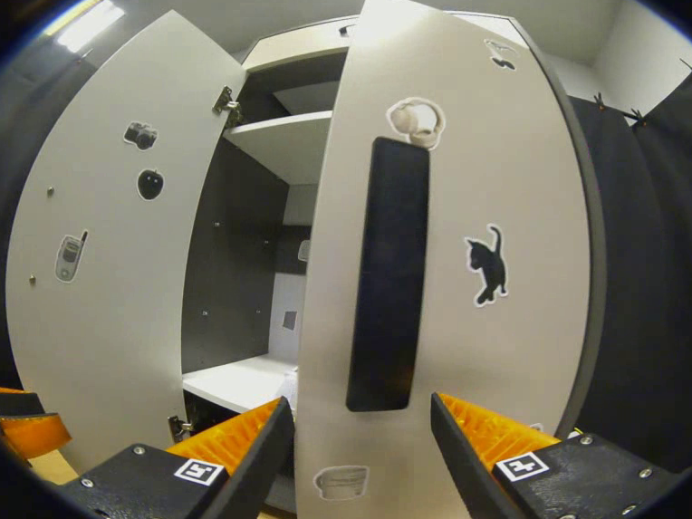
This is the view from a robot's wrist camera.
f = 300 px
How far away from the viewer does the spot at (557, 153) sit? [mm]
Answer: 191mm
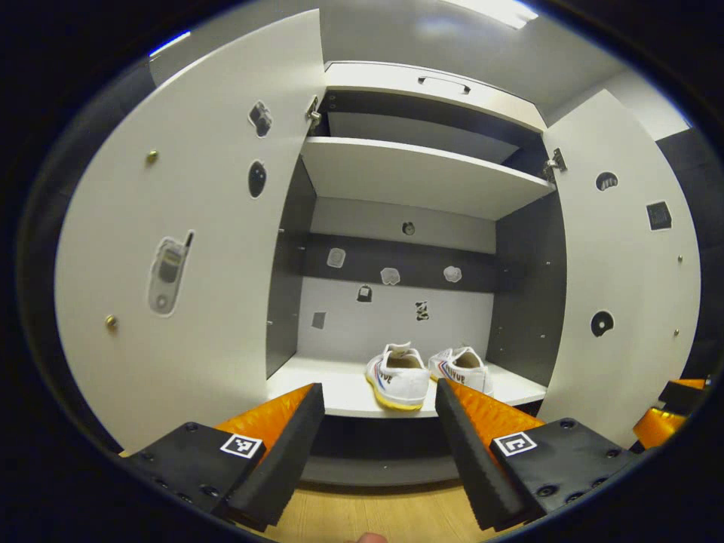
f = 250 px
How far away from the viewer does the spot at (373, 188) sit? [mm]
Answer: 527mm
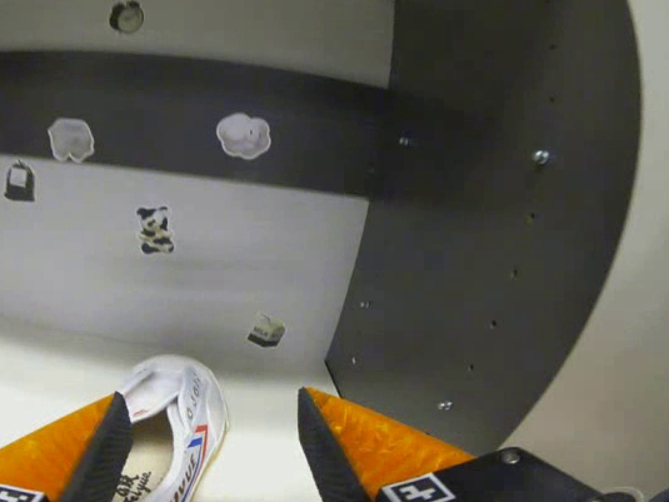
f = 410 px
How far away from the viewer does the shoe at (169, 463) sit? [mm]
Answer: 196mm
